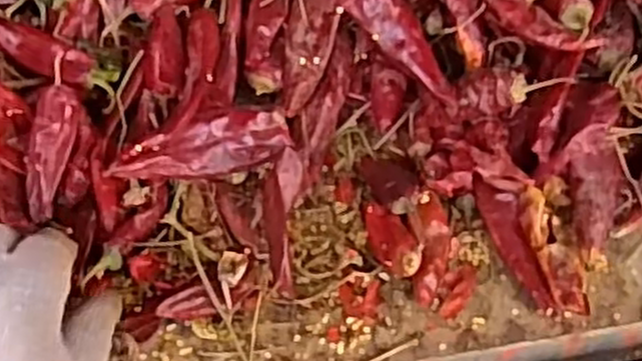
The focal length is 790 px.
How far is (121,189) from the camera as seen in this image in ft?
1.564

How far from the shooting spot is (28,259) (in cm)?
38.2

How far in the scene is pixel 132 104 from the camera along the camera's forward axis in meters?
0.506

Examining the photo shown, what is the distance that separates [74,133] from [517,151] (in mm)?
277

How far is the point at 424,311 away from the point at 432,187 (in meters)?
0.077

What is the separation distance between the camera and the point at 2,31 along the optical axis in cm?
50.1

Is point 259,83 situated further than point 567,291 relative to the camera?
Yes

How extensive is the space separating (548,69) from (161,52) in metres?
0.241

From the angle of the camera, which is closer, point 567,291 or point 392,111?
point 567,291

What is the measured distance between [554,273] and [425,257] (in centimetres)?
7.6

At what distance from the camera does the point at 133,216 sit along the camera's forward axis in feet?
1.555

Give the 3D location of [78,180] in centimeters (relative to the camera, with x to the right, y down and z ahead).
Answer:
(-14.9, 0.0, 48.9)

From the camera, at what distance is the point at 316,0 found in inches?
19.97

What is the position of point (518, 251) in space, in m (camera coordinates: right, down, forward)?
(0.118, 0.043, 0.473)

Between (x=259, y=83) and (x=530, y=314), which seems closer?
(x=530, y=314)

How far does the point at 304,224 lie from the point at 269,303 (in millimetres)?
61

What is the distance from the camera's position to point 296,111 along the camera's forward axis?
0.516 m

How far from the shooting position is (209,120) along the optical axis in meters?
0.494

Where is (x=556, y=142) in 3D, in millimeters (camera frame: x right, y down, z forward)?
(142, -23, 478)

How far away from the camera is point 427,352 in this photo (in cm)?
44.9

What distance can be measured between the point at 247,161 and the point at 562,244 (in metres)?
0.198
